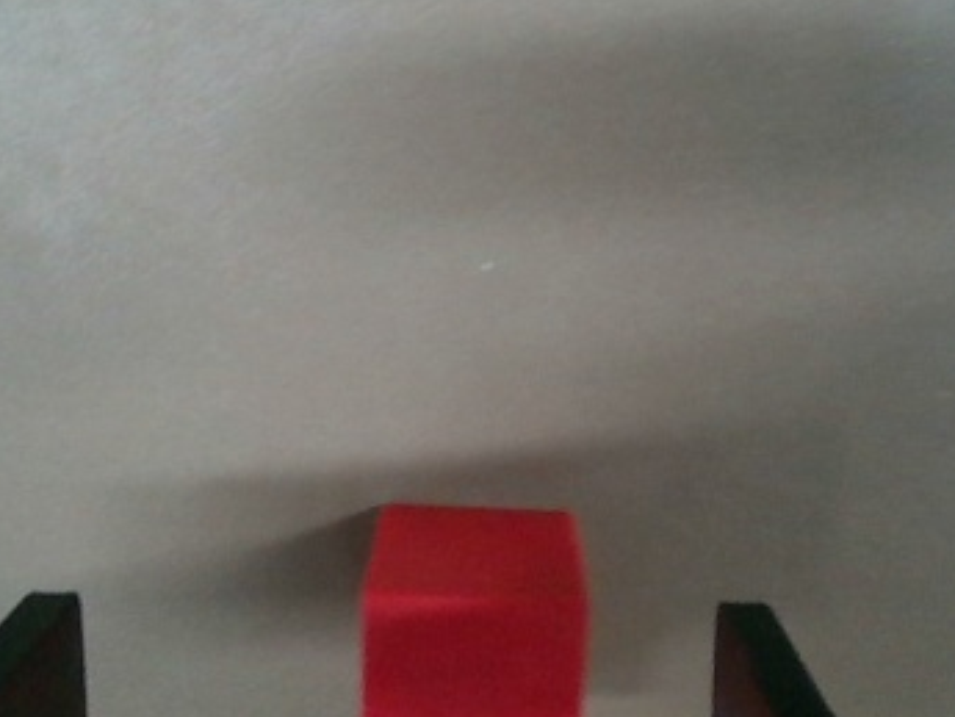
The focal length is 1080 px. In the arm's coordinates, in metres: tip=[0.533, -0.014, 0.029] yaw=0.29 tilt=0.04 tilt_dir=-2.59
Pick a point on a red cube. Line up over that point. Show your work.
Red cube: at (474, 654)
Where the gripper would land: (400, 669)
Gap right in the picture ≈ 0.012 m
Gap up in the picture ≈ 0.005 m
Picture right, in the arm's axes = (cos(yaw), sin(yaw)) = (cos(0.29), sin(0.29)) = (0.958, 0.286)
Picture up, in the arm's axes = (-sin(yaw), cos(yaw)) = (-0.286, 0.958)
Move = gap right * picture right + gap up * picture up = 0.012 * (0.958, 0.286) + 0.005 * (-0.286, 0.958) = (0.010, 0.008) m
Goal = tip + move = (0.533, -0.014) + (0.010, 0.008) = (0.543, -0.006) m
Distance to move = sqrt(0.010^2 + 0.008^2) = 0.013 m
Lined up before the move (within 0.02 m)? 0.013 < 0.02, so yes
